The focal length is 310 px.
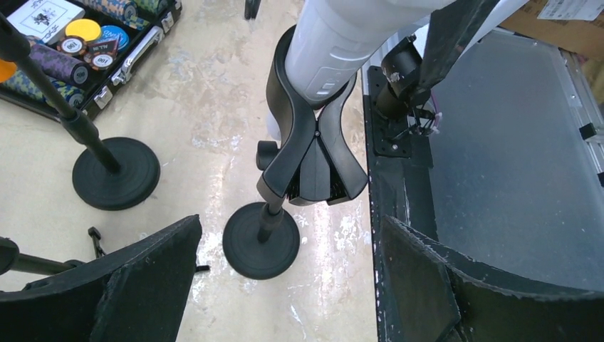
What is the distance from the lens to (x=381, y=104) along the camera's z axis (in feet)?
1.801

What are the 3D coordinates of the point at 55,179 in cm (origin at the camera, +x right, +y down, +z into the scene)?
(-34.6, 0.8, 41.7)

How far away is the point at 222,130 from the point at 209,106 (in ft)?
0.168

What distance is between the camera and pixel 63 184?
417 millimetres

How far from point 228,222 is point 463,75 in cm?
58.4

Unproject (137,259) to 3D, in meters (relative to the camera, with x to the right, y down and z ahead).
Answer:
(-0.051, 0.026, 0.092)

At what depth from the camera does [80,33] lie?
1.587ft

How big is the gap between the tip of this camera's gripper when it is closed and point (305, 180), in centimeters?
2.2

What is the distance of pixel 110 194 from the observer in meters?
0.411

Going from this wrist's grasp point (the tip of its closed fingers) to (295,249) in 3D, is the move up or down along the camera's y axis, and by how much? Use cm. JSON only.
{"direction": "down", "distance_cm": 8.5}

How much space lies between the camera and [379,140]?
54.6 centimetres

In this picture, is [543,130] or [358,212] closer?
[358,212]

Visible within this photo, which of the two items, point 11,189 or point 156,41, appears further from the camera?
point 156,41

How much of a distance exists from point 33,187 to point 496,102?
0.832 m

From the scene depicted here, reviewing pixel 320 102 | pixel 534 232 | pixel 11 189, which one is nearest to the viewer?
pixel 320 102

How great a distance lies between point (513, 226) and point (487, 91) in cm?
30.1

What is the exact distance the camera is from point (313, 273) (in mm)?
442

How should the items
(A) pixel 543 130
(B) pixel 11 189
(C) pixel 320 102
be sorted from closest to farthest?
(C) pixel 320 102
(B) pixel 11 189
(A) pixel 543 130

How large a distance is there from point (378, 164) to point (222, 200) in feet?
0.881

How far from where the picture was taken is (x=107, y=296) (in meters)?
0.076

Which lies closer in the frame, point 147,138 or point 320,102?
point 320,102

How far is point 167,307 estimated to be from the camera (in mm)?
110

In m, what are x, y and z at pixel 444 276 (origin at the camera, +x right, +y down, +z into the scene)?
(0.038, 0.028, 0.083)

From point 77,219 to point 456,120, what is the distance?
2.165 ft

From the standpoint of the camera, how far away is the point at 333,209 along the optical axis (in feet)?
1.600

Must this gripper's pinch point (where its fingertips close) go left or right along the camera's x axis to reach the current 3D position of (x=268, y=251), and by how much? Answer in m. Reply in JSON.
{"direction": "left", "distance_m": 0.045}

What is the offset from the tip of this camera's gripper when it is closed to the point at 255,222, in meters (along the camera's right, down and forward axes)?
(-0.066, 0.047, 0.295)
